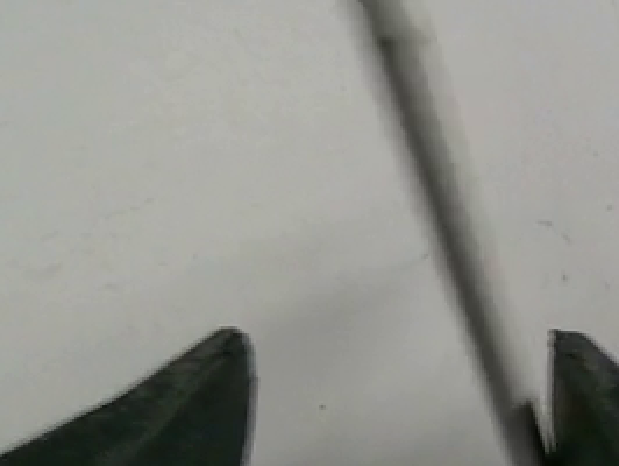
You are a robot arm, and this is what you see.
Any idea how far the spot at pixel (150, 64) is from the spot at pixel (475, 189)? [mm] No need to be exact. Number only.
205

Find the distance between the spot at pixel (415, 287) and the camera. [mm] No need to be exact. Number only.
450

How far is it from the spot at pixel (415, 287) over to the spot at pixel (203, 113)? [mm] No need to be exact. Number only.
140

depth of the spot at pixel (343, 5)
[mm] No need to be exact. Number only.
449

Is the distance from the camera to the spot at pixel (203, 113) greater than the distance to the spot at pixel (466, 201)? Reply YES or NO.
NO

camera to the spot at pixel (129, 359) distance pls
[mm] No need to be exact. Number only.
338

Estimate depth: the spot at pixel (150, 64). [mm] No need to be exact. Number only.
367

